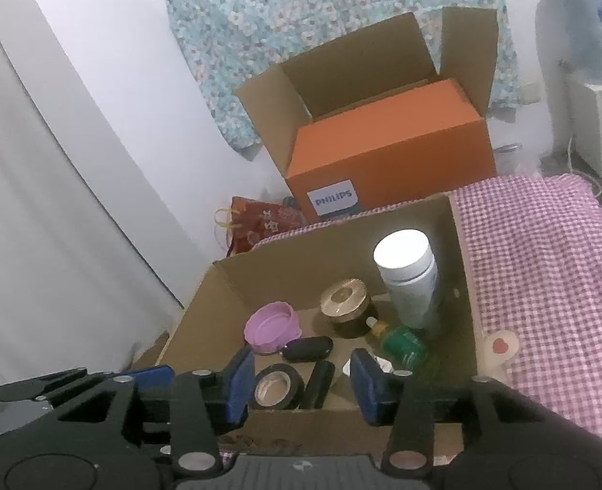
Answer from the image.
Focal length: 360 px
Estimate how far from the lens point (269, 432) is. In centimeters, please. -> approx. 25.9 cm
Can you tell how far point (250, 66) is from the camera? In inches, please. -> approx. 52.2 in
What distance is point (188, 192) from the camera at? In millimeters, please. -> approx. 1224 mm
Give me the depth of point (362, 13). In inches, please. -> approx. 43.7 in
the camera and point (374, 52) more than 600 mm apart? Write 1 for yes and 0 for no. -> 1
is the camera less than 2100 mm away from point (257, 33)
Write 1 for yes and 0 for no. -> 1
